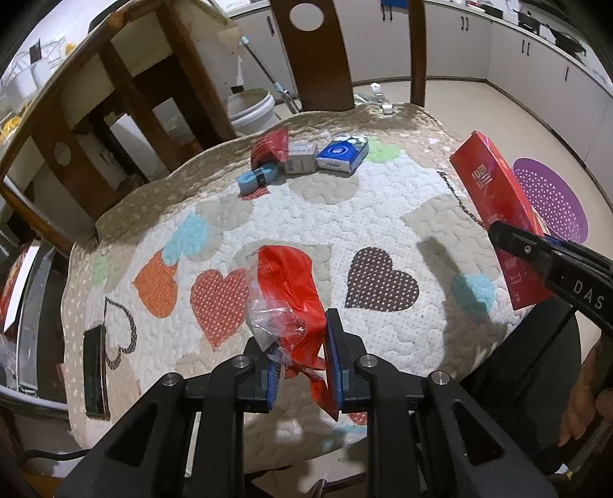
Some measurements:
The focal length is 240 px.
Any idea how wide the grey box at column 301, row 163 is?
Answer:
My estimate is 4.0 cm.
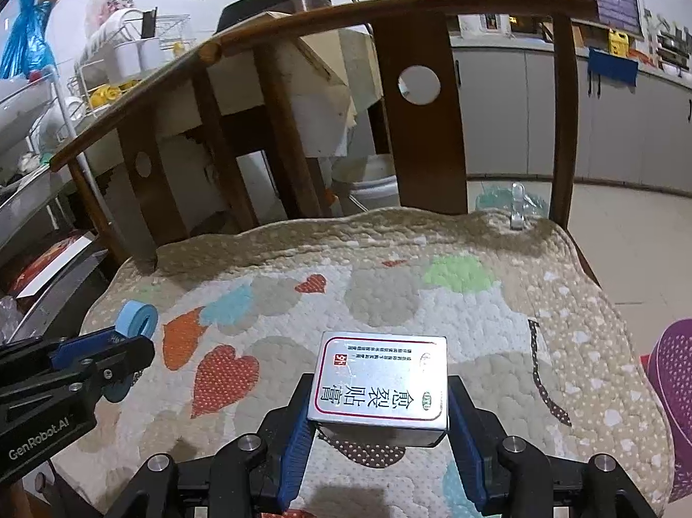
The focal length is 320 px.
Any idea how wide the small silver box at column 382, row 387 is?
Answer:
My estimate is 4.4 cm.
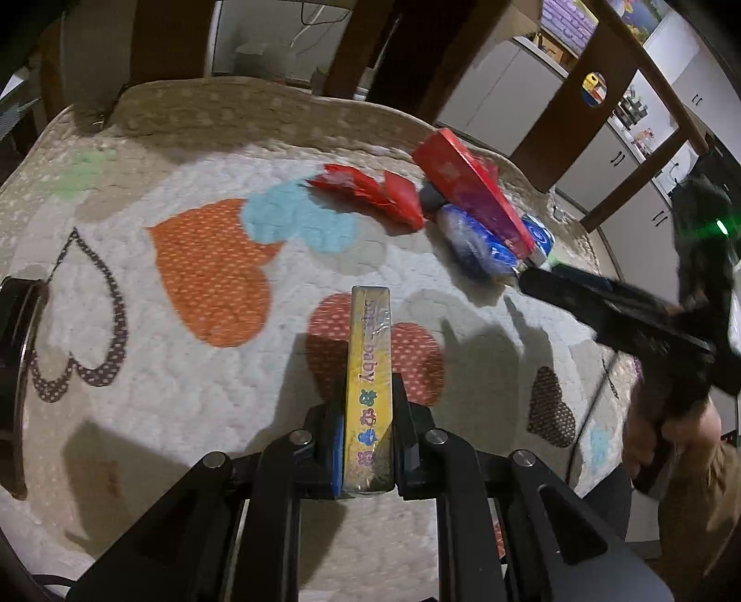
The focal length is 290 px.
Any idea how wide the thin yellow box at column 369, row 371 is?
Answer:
My estimate is 1.5 cm.
